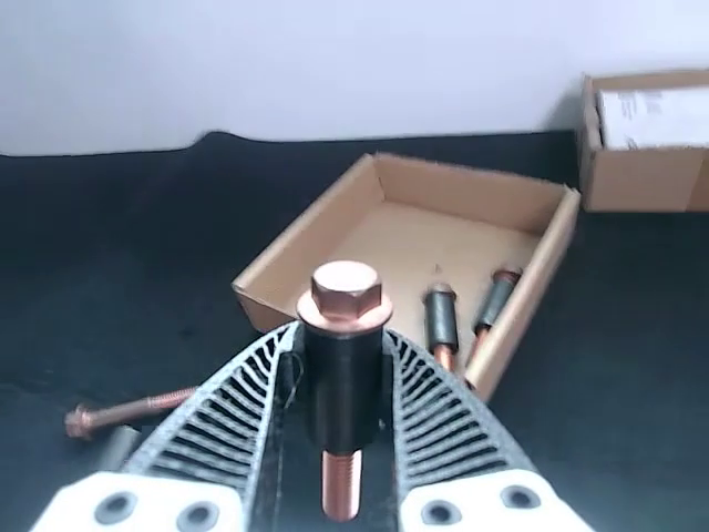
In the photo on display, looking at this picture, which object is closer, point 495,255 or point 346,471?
point 346,471

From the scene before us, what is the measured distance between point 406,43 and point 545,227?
0.669 feet

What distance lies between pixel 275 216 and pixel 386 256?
11.8cm

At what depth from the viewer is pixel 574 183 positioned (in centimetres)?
38.3

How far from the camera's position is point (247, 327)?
33.4cm

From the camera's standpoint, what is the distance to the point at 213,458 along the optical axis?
0.085m

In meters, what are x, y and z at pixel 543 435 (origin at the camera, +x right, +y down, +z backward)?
(0.094, 0.085, -0.244)

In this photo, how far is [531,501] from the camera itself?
0.253ft

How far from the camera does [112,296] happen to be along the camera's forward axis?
1.265 ft

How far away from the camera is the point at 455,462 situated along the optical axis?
0.284ft

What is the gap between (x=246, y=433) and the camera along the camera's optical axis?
9.2cm

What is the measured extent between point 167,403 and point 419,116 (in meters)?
0.330

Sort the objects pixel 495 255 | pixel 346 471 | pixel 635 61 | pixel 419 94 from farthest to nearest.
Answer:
pixel 419 94
pixel 635 61
pixel 495 255
pixel 346 471

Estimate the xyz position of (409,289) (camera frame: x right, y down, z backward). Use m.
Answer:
(0.039, 0.021, -0.328)

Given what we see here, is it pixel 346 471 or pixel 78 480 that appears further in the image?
pixel 78 480

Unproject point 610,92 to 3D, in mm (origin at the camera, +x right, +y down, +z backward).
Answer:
(206, -131, -399)

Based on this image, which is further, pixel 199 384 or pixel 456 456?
pixel 199 384

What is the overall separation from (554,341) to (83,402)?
11.15 inches

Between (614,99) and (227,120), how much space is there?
359mm

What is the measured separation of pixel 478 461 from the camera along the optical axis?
3.34 inches

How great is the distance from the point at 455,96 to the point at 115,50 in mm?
334

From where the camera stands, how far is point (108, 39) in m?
0.491

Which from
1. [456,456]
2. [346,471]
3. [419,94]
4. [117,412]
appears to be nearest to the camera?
[456,456]
